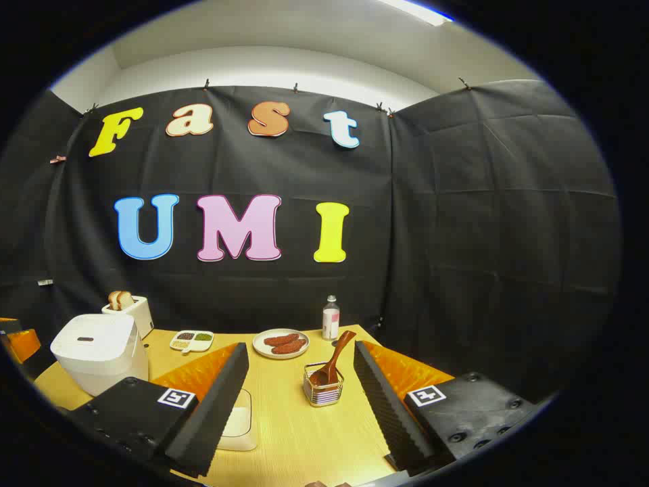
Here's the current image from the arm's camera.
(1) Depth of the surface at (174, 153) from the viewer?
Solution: The surface at (174, 153) sits about 713 mm away.
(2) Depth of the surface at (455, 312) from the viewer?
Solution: The surface at (455, 312) sits about 840 mm away.
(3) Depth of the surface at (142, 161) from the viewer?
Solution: The surface at (142, 161) sits about 641 mm away.
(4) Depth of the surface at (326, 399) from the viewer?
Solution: The surface at (326, 399) sits about 370 mm away.
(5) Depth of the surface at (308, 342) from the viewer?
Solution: The surface at (308, 342) sits about 691 mm away.
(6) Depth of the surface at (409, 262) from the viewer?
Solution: The surface at (409, 262) sits about 1112 mm away.
